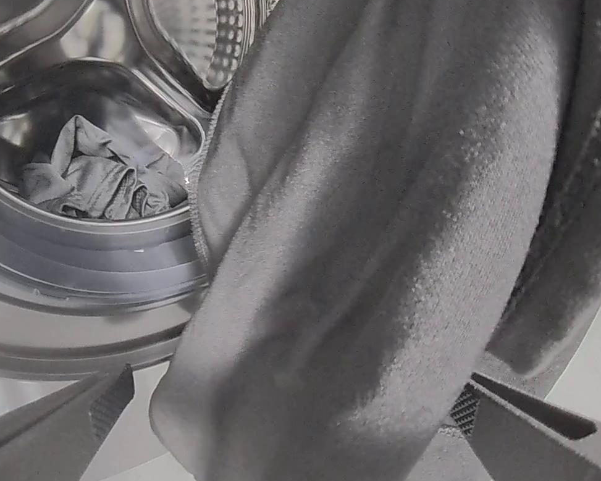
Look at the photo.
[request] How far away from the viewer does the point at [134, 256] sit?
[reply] 23.7 cm
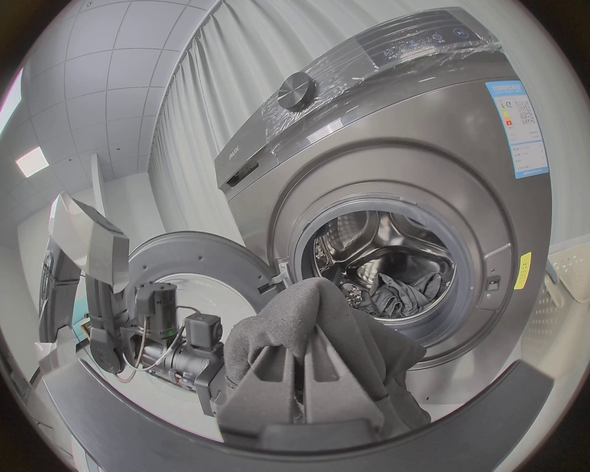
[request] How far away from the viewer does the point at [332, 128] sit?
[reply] 18.5 cm
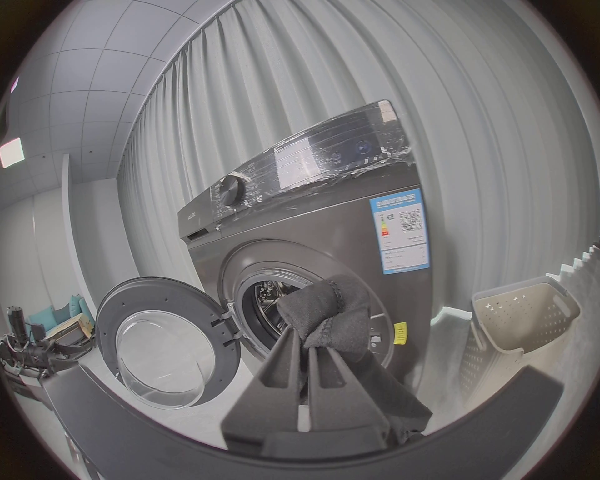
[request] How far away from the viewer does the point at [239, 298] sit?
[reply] 39.6 cm
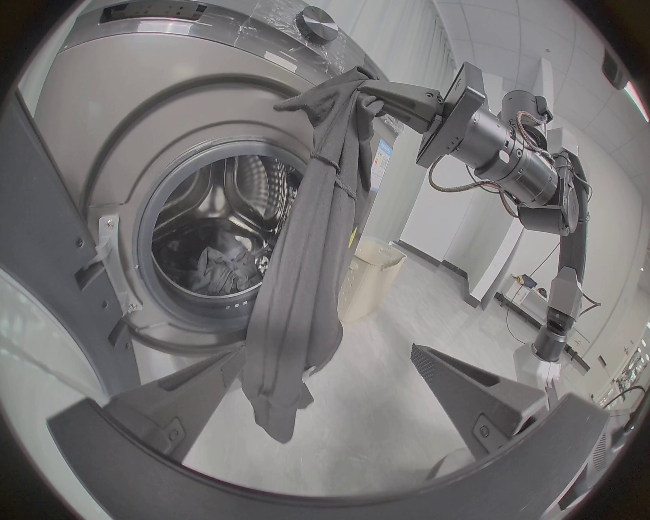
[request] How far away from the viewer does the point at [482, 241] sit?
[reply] 175.2 cm
